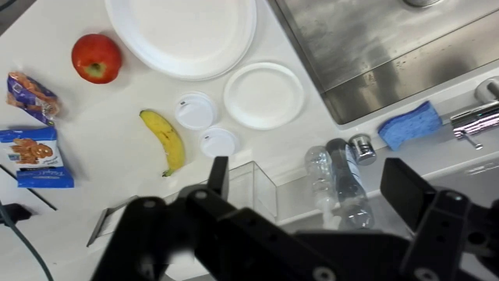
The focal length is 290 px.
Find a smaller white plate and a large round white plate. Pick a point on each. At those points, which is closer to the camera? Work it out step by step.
Smaller white plate: at (264, 95), depth: about 53.8 cm
Large round white plate: at (181, 34), depth: about 46.4 cm
Depths: 46.4 < 53.8
Closer: large round white plate
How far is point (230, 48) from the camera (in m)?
0.47
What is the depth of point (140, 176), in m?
0.70
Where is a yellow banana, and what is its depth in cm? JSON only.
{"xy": [166, 141], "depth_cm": 58.9}
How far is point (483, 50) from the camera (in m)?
1.12
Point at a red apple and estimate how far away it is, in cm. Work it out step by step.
Position in the image: (96, 59)
Edge pixels: (85, 80), (107, 36)
Size in the image = sqrt((107 - 85)^2 + (80 - 36)^2) = 49 px
Physical size: about 8.0 cm
Distance from the camera = focal length * physical size / size in the image = 290 * 8.0 / 49 = 47.3 cm
